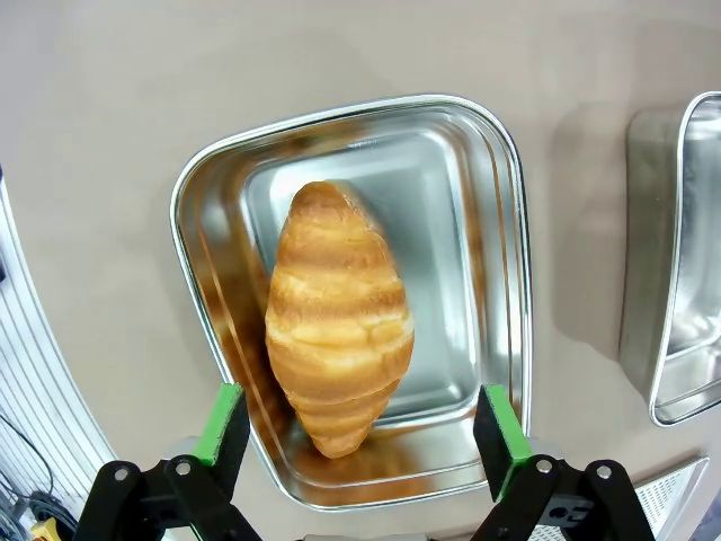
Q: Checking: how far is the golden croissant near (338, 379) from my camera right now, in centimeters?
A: ~17.1 centimeters
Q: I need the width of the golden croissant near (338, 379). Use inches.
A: ~2.6 inches
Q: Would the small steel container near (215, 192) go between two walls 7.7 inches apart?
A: yes
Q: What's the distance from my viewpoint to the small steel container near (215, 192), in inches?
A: ~6.5 inches
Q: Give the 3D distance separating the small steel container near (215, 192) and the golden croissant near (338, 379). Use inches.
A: ~3.8 inches
